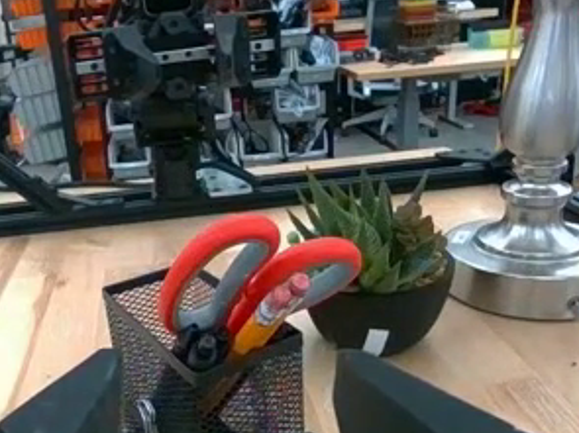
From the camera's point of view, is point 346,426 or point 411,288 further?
point 411,288

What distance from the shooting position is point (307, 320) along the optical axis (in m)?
0.476

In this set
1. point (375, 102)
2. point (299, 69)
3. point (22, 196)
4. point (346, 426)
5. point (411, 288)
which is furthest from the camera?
point (375, 102)

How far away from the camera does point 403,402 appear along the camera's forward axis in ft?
0.275

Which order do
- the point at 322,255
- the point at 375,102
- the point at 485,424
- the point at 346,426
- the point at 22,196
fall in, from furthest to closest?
the point at 375,102 → the point at 22,196 → the point at 322,255 → the point at 346,426 → the point at 485,424

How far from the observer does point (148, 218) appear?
27.59 inches

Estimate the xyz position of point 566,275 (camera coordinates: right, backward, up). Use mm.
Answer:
(185, -472, -42)

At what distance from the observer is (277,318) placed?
0.244 metres

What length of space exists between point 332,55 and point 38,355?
1954mm

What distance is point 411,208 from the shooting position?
1.310ft

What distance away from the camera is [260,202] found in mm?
723

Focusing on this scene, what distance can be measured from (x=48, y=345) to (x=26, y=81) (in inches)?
94.07

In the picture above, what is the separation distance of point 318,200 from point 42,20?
238.2cm

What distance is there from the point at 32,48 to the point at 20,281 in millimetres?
2208

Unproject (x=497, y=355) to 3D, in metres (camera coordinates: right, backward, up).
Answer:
(0.131, -0.432, -0.091)

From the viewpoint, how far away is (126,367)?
1.001 feet

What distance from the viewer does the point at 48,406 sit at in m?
0.074

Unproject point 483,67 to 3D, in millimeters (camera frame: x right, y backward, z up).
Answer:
(647, -2379, 507)

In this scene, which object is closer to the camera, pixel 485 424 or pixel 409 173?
pixel 485 424

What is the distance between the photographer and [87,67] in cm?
237.8

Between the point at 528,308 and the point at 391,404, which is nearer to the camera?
the point at 391,404

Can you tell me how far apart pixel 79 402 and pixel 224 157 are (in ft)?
2.245

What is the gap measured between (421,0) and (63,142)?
1.608 meters
